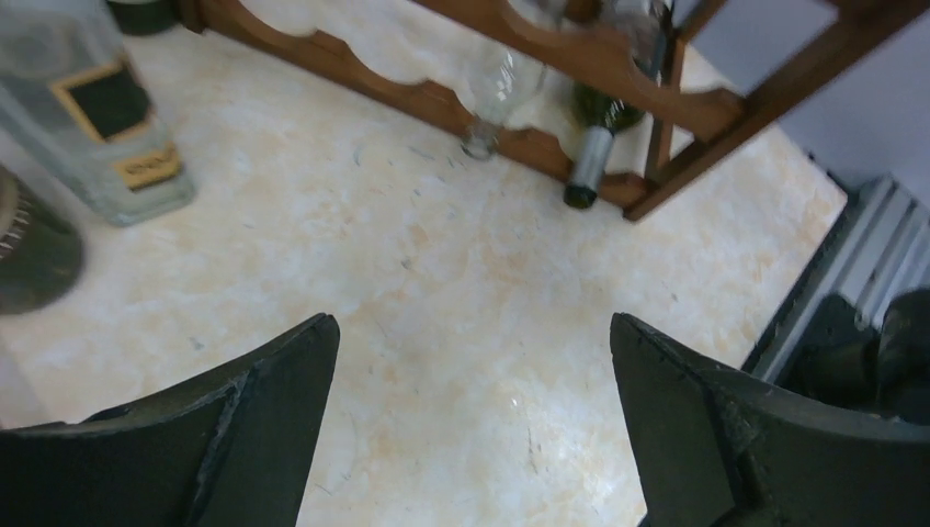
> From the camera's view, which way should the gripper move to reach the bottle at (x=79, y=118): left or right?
Left.
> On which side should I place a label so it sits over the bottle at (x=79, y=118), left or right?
Left.
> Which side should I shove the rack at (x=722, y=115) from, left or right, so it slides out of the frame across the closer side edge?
Left.
